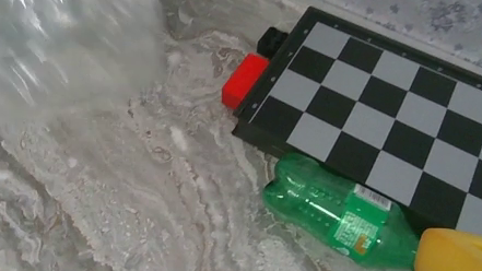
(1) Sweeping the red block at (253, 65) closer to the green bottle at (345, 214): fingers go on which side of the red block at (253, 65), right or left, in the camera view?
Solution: Left
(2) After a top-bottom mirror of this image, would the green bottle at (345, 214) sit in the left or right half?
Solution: Right
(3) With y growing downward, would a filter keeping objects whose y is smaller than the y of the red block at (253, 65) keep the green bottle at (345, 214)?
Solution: No
